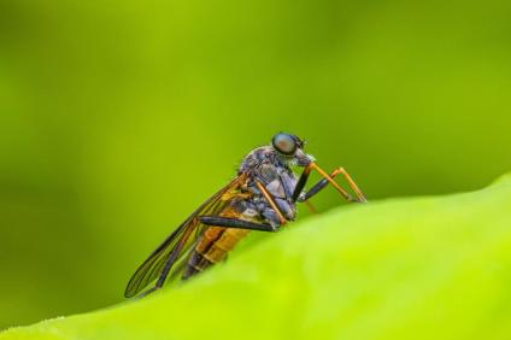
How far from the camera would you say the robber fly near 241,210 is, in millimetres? approximately 75 millimetres
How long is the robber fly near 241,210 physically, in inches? approximately 0.5 inches
